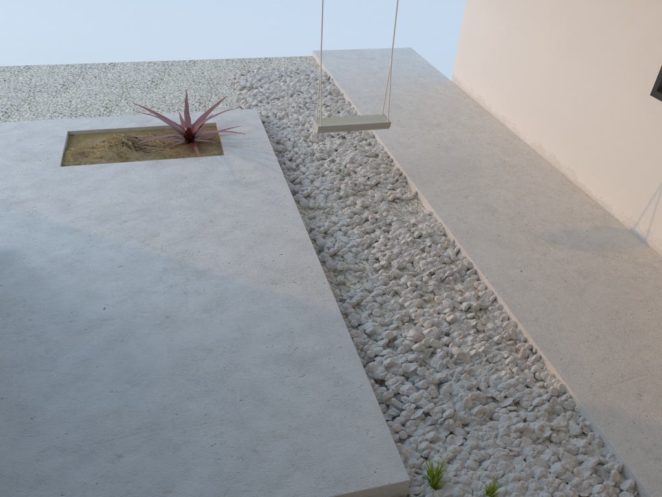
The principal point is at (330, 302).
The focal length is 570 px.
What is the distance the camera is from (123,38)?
8.21 metres

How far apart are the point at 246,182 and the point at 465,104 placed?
92.3 inches

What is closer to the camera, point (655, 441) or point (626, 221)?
point (655, 441)

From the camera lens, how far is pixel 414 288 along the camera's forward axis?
9.50ft

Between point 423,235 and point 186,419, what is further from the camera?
point 423,235

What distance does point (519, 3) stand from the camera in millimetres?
4152

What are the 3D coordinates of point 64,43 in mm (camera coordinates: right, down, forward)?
(-3682, -3579, 7900)

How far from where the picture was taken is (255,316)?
2.56 metres

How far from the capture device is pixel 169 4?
32.3 ft

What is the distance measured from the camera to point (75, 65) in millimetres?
5347

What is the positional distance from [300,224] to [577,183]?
6.38ft

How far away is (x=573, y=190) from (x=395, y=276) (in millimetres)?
1573

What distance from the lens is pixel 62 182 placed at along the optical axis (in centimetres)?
341

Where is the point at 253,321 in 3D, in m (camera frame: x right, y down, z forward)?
(-0.34, 0.09, 2.53)

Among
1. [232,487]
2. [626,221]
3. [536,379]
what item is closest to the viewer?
[232,487]

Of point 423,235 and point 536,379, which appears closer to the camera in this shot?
point 536,379

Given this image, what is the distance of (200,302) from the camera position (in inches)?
103

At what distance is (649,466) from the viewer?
2.10m

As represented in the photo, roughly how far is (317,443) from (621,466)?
1135mm

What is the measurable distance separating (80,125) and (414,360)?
303cm

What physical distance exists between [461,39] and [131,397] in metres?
4.35

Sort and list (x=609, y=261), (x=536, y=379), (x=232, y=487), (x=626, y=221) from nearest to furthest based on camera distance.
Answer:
(x=232, y=487), (x=536, y=379), (x=609, y=261), (x=626, y=221)

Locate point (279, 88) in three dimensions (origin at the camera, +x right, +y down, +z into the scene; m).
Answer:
(-0.45, -1.87, 4.99)
